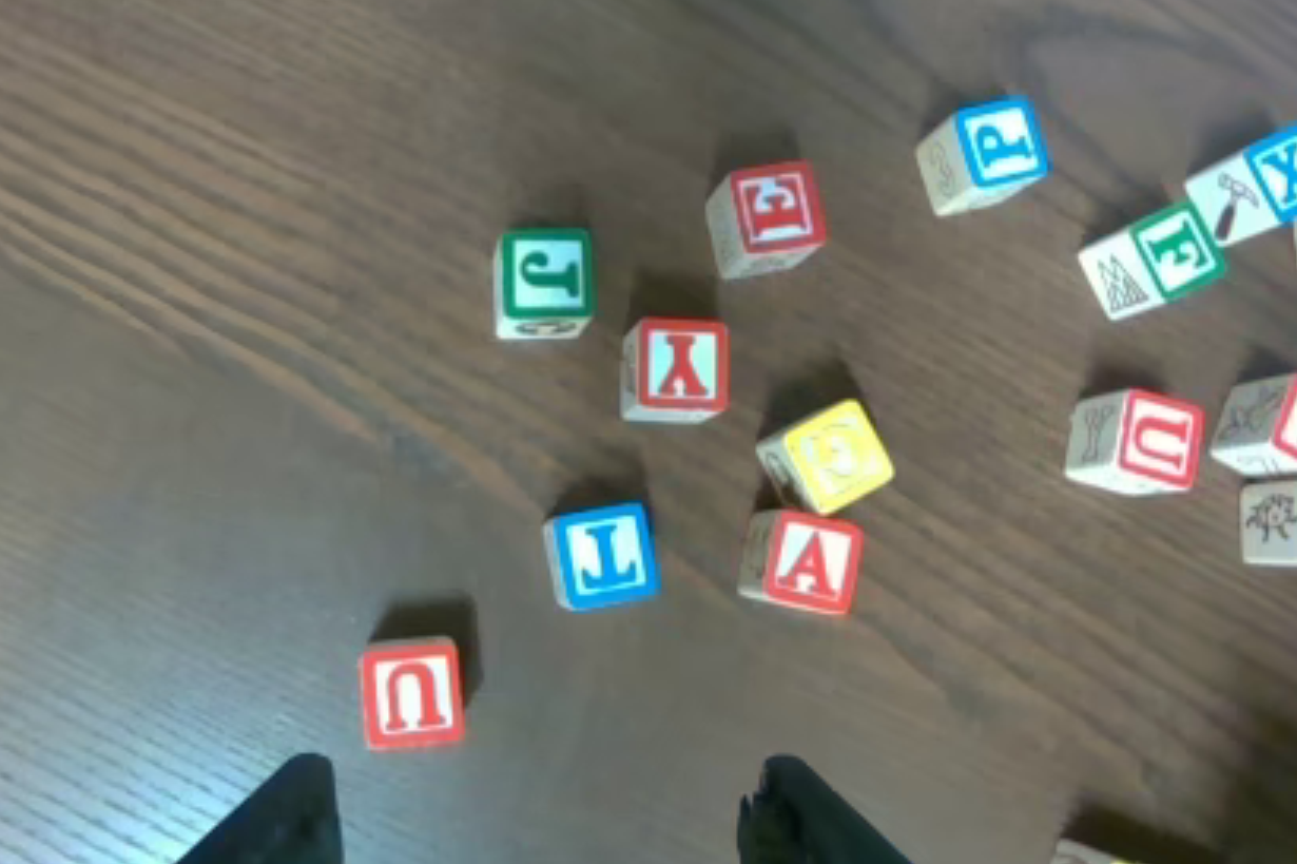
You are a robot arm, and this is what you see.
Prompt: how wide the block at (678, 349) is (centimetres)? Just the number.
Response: 3.6

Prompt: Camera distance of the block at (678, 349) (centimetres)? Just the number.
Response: 34.2

